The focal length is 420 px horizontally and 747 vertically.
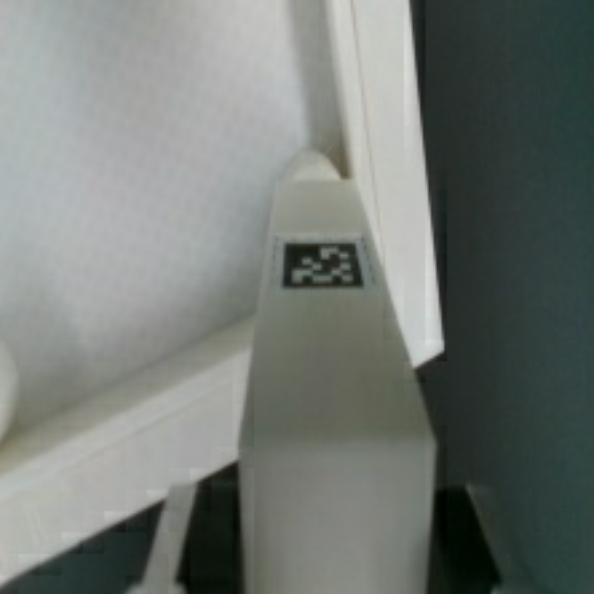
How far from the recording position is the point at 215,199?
196 millimetres

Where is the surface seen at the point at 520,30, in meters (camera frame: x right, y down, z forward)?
(0.101, -0.068, 0.191)

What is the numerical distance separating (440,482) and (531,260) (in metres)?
0.080

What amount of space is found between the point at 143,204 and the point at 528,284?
0.189 metres

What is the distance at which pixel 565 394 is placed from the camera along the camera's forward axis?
0.735ft

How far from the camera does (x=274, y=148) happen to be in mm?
193

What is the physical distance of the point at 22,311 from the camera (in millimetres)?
202

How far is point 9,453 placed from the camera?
0.655ft

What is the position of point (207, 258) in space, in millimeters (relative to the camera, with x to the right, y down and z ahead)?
(-43, -10, 201)

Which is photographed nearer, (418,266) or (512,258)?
(418,266)

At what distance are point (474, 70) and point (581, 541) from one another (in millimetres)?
167

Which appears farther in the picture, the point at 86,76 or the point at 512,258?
the point at 512,258

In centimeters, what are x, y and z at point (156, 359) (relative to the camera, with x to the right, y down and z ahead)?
(-6.9, 1.7, 20.8)

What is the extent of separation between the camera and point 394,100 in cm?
16.6

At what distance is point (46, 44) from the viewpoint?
0.598ft

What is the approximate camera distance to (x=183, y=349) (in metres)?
0.208

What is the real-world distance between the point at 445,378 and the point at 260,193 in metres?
0.109

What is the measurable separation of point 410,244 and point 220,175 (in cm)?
8.7

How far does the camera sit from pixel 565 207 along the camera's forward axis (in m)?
0.206

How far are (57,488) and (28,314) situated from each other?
0.163 feet
